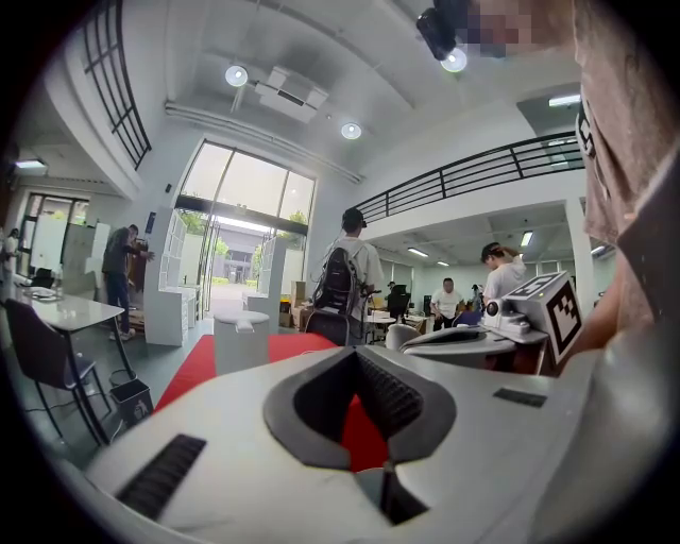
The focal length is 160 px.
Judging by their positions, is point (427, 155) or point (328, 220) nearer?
point (427, 155)

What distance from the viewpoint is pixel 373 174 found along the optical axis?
4182mm

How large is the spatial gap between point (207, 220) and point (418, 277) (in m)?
7.881

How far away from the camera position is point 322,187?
4205 mm

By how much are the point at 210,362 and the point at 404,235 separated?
3796 millimetres

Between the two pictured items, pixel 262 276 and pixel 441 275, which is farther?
pixel 441 275

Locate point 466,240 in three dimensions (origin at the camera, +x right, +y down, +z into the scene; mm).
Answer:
(3017, -716, 3408)

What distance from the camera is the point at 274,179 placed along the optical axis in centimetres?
361.1

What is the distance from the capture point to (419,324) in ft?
8.828

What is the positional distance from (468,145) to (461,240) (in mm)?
2198

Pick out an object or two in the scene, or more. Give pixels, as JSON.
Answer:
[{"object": "round lamp", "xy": [235, 75]}, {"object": "tall window", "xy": [244, 191]}]

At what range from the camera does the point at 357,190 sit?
466.0cm

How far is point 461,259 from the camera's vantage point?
216.43 inches

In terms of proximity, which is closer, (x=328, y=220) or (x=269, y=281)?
(x=269, y=281)

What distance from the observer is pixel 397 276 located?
6489 millimetres

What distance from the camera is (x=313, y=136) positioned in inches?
144.48

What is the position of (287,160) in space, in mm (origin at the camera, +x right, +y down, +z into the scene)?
(-1488, -2776, 3509)

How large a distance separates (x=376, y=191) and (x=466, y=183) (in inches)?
89.99
